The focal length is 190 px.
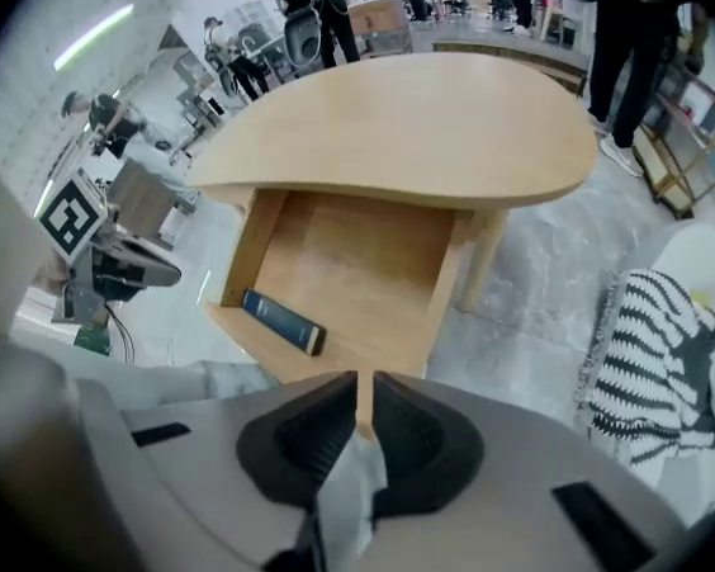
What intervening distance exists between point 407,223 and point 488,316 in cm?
41.6

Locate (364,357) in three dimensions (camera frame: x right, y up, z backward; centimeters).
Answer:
(0.9, -9.3, -24.4)

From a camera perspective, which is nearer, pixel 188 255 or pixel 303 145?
pixel 303 145

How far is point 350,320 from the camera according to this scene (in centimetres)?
25.8

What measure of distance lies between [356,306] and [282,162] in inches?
8.66

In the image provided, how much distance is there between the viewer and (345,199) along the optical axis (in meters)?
0.290

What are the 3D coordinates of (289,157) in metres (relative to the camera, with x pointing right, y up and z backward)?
(-0.092, 0.170, -0.219)

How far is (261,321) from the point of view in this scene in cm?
30.0

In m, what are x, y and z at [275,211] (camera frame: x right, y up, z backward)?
(-0.156, 0.141, -0.333)

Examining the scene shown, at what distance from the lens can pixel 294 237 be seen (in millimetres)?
320

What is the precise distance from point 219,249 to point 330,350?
1.123 m

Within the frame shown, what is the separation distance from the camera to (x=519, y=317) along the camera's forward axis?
1.444 feet

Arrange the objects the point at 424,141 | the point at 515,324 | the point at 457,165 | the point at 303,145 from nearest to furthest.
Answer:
1. the point at 457,165
2. the point at 424,141
3. the point at 303,145
4. the point at 515,324

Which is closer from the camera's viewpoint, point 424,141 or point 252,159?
point 424,141

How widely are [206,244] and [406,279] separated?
143.2 cm

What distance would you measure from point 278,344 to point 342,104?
15.12 inches

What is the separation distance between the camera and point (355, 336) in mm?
253

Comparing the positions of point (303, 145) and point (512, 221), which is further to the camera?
point (512, 221)

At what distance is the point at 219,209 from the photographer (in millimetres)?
1224

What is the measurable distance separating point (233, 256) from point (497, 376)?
2.181 feet

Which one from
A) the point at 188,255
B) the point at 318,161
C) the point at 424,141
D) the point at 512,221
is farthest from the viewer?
the point at 188,255

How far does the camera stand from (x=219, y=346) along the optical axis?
2.519 feet

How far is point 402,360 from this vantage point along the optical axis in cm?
22.6
